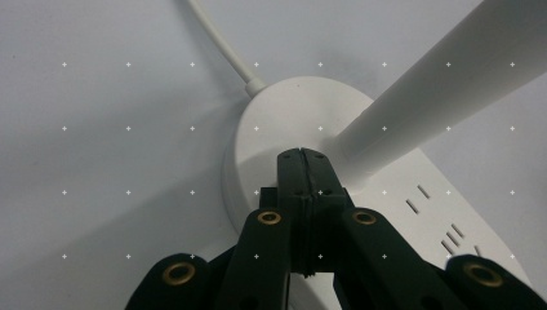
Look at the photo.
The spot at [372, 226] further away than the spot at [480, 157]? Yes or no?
No
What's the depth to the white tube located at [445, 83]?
Approx. 2.8 inches
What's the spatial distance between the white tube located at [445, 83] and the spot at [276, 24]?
Approx. 6.2 inches
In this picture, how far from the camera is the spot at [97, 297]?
Approx. 3.9 inches
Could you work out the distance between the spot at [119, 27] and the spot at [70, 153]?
Approx. 3.1 inches
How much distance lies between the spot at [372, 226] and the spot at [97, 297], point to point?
Approx. 3.9 inches
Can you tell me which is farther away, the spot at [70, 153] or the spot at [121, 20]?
The spot at [121, 20]
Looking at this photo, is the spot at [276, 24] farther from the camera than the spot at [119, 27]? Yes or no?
Yes
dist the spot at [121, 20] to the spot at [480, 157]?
Approx. 10.6 inches
